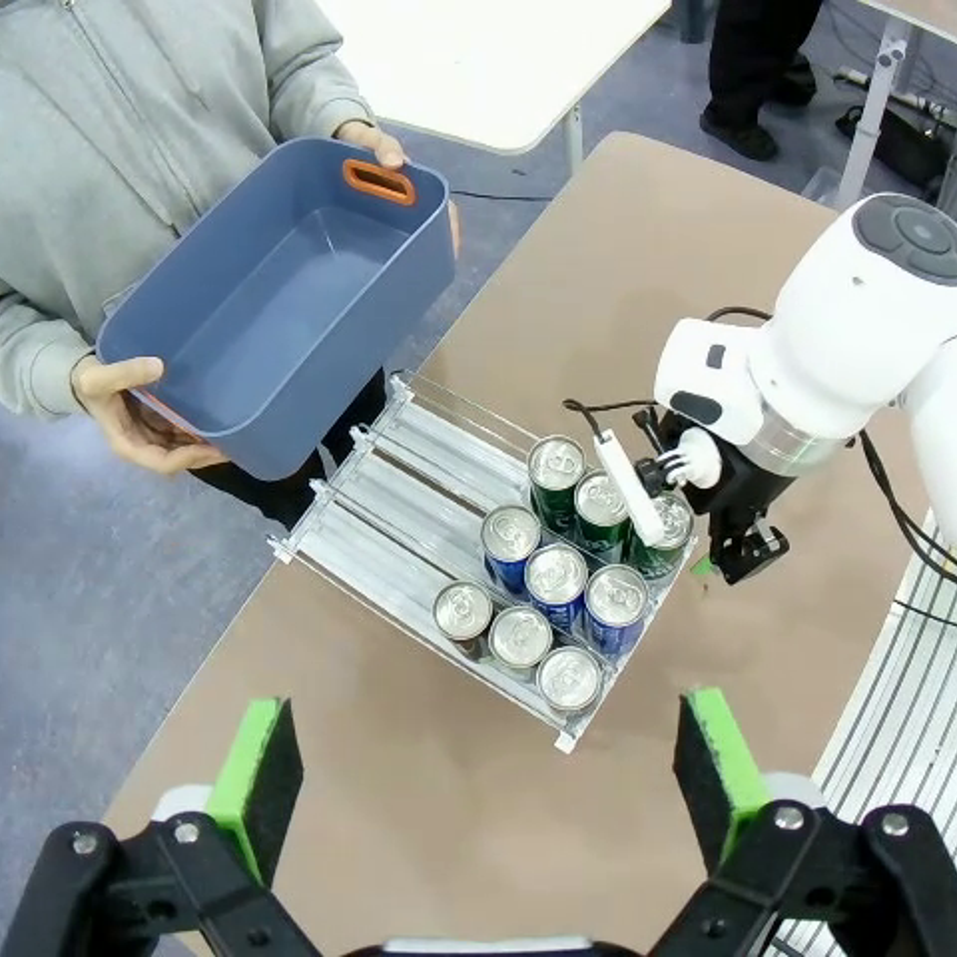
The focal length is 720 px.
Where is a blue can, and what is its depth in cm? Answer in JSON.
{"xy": [617, 599], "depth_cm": 56.2}
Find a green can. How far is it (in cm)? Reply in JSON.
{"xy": [555, 463], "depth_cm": 61.6}
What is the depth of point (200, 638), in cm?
168.8
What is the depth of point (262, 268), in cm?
62.5
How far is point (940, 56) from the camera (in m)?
2.284
